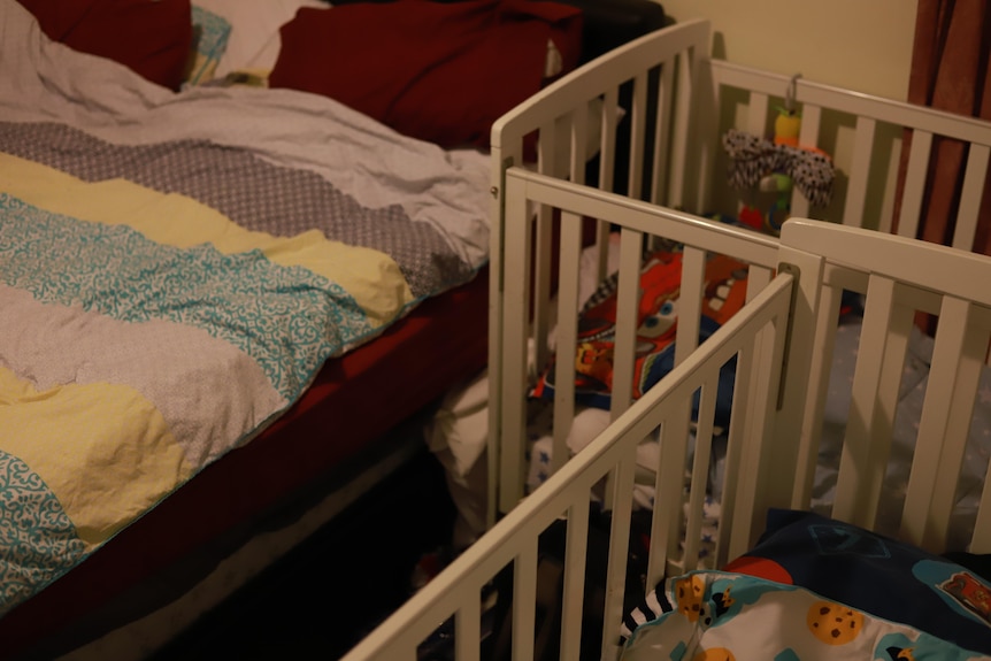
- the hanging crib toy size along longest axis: 0.29 m
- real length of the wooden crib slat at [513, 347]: 0.54 m
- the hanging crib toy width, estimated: 0.19 m
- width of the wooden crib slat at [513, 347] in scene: 0.03 m
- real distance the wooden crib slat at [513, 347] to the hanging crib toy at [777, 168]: 0.63 m
